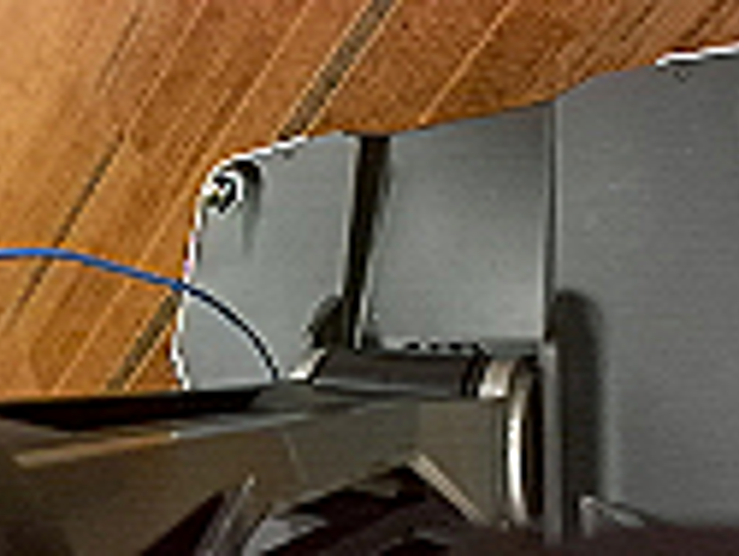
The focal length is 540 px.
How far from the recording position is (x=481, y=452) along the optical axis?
1.035ft

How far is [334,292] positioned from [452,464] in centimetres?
26.3

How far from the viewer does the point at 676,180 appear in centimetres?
40.8

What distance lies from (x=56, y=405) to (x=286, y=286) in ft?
1.159

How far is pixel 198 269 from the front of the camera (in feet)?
2.075

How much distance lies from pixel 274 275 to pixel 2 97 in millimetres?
1416

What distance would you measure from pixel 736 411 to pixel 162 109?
3.736 feet

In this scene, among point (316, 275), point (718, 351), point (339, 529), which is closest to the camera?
point (339, 529)

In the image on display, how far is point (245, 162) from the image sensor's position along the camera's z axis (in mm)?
632

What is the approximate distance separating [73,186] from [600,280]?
1.260 m

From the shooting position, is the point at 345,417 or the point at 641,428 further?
the point at 641,428

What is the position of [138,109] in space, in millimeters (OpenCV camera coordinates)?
(-527, -386, 1189)

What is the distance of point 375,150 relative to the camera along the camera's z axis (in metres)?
0.578

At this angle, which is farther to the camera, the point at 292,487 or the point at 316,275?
the point at 316,275

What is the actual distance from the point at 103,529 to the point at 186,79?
114.1 cm

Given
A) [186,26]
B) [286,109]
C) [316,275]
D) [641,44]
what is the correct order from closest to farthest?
[316,275] → [641,44] → [286,109] → [186,26]

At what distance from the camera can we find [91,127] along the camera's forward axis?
125.8 cm

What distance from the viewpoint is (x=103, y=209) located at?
1.207 meters

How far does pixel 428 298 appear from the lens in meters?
0.516

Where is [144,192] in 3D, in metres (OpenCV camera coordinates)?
(-0.492, -0.188, 1.141)

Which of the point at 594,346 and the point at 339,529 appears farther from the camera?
the point at 594,346

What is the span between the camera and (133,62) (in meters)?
1.218

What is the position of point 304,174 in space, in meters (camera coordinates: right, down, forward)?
(-0.072, -0.115, 0.587)
